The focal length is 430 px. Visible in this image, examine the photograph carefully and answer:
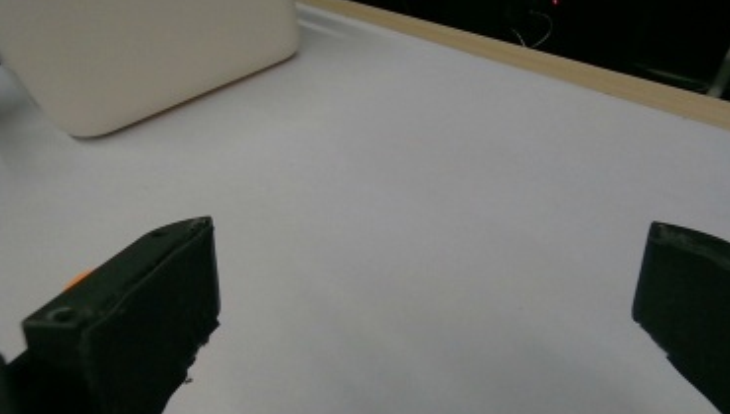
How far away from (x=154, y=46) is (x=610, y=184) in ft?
1.182

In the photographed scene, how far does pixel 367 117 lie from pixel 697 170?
240 millimetres

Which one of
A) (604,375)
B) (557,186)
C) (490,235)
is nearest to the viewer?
(604,375)

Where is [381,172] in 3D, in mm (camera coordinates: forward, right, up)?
(302, 12, 25)

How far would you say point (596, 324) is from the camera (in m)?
0.200

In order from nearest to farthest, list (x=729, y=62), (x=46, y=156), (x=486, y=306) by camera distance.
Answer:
(x=486, y=306) < (x=46, y=156) < (x=729, y=62)

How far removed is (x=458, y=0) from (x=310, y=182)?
1.434 metres

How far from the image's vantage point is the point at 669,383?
6.96 inches

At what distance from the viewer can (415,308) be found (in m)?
0.217

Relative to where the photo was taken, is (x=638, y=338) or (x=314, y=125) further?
(x=314, y=125)

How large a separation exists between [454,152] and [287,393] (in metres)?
0.198

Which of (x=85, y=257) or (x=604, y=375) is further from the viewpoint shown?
(x=85, y=257)

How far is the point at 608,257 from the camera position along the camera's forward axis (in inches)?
8.98

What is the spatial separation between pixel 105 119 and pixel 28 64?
6.1 cm

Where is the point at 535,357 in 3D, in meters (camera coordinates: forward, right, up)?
(0.192, 0.077, -0.068)

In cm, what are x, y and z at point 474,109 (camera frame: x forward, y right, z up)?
(35.5, 9.2, 8.2)

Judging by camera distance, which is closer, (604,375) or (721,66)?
(604,375)

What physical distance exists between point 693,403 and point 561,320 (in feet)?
0.189

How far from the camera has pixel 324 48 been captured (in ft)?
1.562

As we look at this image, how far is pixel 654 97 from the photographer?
0.346 m

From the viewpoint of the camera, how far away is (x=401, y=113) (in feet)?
1.179

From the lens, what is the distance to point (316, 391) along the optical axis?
0.191 metres

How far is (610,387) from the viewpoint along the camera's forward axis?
0.586ft
